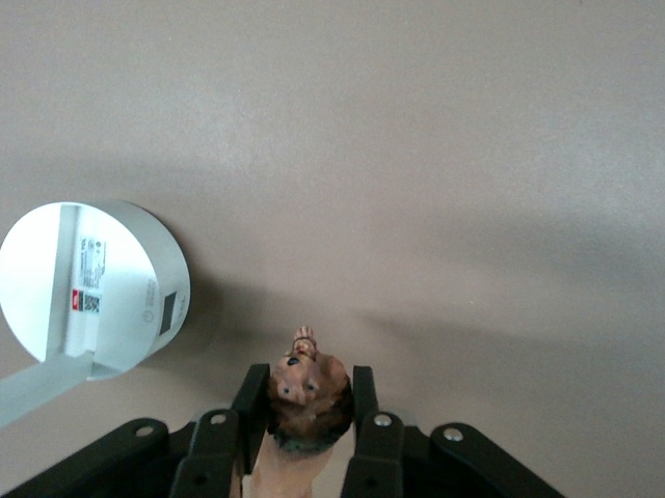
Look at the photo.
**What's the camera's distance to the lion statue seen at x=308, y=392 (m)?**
Approximately 0.137 meters.

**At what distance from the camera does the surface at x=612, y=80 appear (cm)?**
It's roughly 22.1 centimeters from the lens.

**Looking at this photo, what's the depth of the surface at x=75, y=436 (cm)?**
The depth is 32.1 centimeters.

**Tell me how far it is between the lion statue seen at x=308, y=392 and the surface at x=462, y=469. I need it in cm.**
That's roughly 5.7 centimeters.

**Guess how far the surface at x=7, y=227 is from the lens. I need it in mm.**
Close to 296 millimeters.

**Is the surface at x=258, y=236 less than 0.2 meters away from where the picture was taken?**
No.

